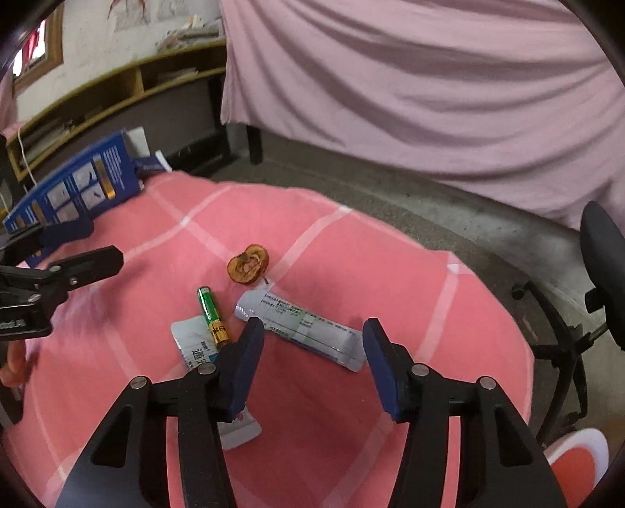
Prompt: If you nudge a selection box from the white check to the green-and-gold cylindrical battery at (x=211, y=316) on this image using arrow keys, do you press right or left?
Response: Left.

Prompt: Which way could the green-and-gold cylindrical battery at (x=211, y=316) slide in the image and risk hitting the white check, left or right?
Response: Right.

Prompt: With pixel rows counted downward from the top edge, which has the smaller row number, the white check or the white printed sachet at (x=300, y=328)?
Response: The white check.

